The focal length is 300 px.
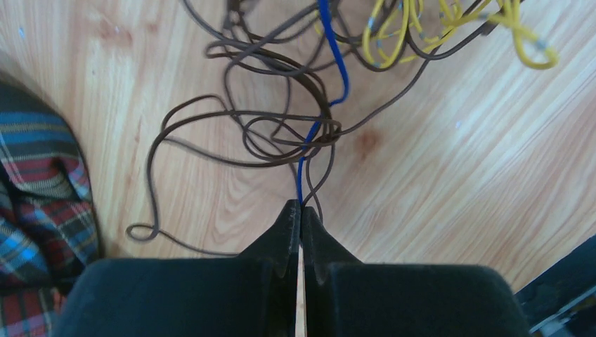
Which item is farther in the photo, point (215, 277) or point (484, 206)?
point (484, 206)

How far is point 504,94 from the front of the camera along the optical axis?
13.5 cm

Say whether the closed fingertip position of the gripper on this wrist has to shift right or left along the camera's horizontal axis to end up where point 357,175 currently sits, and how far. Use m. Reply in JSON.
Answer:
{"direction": "right", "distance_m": 0.031}

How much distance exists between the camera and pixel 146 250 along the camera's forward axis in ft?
0.830

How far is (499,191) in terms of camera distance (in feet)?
0.493

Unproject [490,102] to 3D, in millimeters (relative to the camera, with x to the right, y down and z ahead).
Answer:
(85, -32, 137)

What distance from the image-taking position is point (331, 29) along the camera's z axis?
144mm

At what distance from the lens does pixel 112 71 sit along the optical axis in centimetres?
19.7

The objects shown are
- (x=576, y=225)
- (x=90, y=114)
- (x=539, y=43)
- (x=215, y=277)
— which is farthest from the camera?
(x=90, y=114)

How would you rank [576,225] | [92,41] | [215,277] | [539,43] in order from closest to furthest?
[215,277] < [539,43] < [576,225] < [92,41]

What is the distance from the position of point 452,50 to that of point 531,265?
0.393 ft

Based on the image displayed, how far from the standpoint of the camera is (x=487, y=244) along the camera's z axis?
16.2 cm

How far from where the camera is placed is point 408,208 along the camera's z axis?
0.553 feet

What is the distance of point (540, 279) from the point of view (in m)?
0.178

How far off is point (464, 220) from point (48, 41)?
0.286m

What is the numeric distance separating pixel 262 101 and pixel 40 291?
210 mm

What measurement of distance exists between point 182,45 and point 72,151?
4.97 inches

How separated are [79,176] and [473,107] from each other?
0.888 feet

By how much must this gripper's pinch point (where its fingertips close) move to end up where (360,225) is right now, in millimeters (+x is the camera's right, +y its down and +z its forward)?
(35, 14, 33)

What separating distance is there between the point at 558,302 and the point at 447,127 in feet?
0.444

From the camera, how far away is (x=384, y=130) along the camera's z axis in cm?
15.7

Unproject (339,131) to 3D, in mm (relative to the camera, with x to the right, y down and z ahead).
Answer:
(19, -21, 163)

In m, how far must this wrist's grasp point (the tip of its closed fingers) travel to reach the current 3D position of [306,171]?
0.036

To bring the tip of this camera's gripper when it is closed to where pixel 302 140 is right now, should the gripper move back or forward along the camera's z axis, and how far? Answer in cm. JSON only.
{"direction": "forward", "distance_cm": 2.4}

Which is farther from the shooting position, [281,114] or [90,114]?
[90,114]

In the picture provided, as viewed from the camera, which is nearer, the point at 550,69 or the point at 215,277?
the point at 215,277

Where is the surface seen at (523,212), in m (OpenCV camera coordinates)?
(0.110, 0.020, 0.150)
